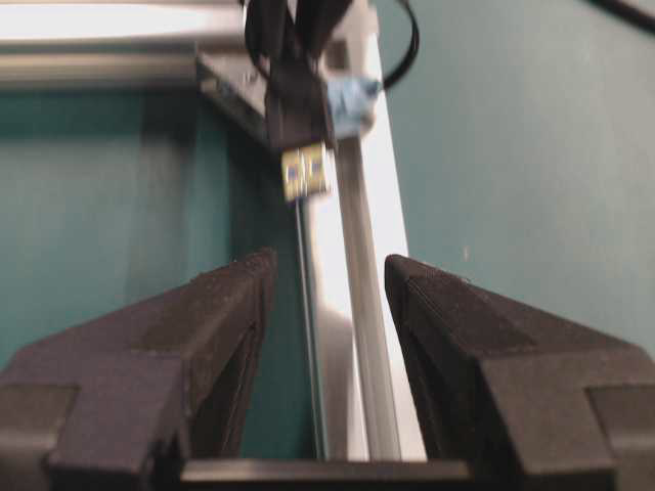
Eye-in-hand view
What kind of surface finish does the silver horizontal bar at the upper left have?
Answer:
A smooth, metallic finish
Depth-wise, the rail located at 359,307 or the spot at 159,344: which comes first? Answer in a sentence.
Answer:
The nearer to the camera, of the rail located at 359,307 and the spot at 159,344, is the spot at 159,344.
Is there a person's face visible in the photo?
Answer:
No, there is not.
Find the distance between the spot at 461,247 and the camera. Roughly is fine. Answer in a sentence.
Answer:
Relative to the camera, the spot at 461,247 sits at a depth of 223 mm.
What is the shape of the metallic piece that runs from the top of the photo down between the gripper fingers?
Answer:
It is a long, straight, narrow bar.
I need to know which of the spot at 325,292 and the spot at 643,43 is farther from the camera. Answer in a sentence.
Answer:
Comparing the spot at 325,292 with the spot at 643,43, the object at greater depth is the spot at 643,43.
